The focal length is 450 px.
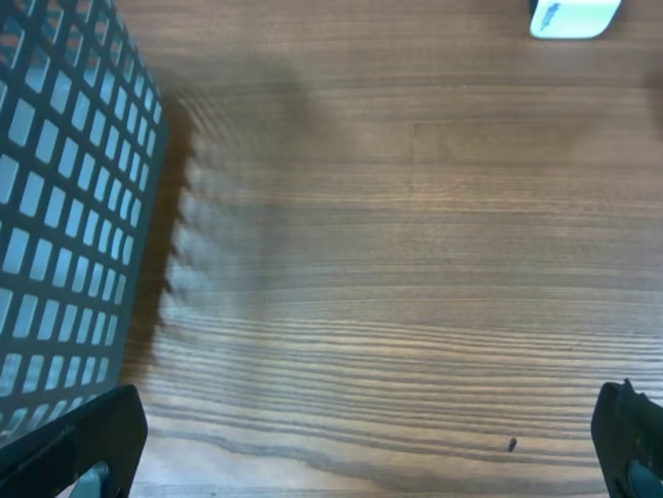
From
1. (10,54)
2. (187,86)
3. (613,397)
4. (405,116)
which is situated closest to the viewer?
(613,397)

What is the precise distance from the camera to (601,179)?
17.83 inches

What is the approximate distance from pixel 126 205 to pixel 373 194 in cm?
23.4

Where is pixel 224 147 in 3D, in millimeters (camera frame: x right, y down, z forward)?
(-116, -111, 504)

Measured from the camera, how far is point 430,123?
48.9 centimetres

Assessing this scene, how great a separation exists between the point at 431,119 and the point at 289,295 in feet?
0.807

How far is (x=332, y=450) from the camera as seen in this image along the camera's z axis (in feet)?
1.345

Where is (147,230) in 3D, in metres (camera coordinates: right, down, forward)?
(-0.191, -0.019, 0.485)

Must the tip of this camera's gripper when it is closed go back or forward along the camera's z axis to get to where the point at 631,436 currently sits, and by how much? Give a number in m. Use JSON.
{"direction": "back", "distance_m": 0.019}

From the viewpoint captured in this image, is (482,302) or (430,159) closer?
(482,302)

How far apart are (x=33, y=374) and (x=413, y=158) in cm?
37.6

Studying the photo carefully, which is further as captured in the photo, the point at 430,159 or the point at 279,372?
the point at 430,159

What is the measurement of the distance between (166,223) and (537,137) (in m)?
0.409

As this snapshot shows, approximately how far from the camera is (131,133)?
411 mm

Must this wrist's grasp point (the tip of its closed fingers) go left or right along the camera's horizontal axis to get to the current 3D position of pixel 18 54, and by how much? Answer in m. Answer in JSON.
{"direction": "left", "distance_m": 0.185}

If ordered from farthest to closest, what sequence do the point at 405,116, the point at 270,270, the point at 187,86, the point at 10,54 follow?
the point at 187,86
the point at 405,116
the point at 270,270
the point at 10,54

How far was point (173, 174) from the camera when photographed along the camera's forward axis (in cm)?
50.0

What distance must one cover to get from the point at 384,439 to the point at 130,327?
269 mm

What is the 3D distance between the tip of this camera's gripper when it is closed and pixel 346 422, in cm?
34.4

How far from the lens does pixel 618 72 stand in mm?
484

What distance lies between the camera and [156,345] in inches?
17.78

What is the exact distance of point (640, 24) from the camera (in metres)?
0.499

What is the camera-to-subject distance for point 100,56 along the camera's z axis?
1.148ft

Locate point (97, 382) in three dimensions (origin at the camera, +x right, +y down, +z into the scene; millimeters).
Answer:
(-196, 112, 393)

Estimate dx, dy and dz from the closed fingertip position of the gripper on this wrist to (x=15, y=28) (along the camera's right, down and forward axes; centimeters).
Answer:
(-18.4, -15.8, 17.2)

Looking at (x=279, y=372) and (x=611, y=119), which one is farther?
(x=611, y=119)

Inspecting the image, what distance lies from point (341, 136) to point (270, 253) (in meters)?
0.151
